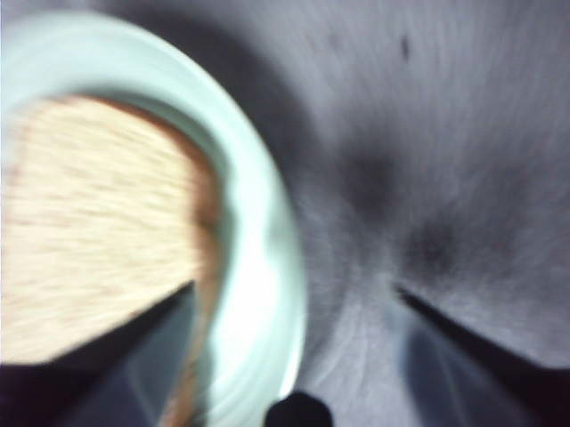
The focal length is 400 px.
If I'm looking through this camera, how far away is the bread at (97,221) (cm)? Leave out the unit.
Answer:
17.1
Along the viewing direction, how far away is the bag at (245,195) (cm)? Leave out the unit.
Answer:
Not found.
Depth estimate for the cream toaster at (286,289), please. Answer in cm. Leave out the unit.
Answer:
Not in this picture.
